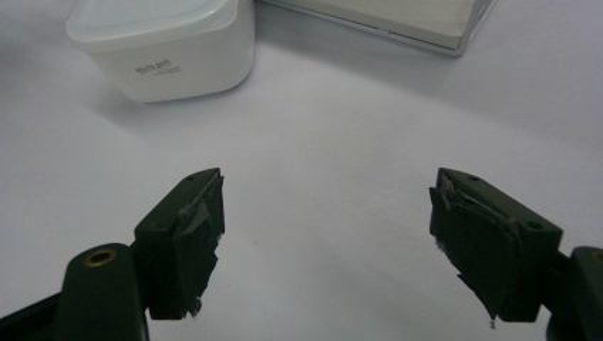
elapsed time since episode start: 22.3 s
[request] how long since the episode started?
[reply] It has been 22.3 s since the episode started.
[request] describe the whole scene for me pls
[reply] Two dark gripper fingers with ragged edges come in from the lower left and lower right, with nothing held between them. A white container with a lid and small dark print sits at the upper left, and a pale flat-topped object is partly cut off at the top right. The rest is an empty white surface.
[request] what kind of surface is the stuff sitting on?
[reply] A plain white surface
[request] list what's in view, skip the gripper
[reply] White lidded container, pale flat-topped object
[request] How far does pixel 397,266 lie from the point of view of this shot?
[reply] 15.1 cm
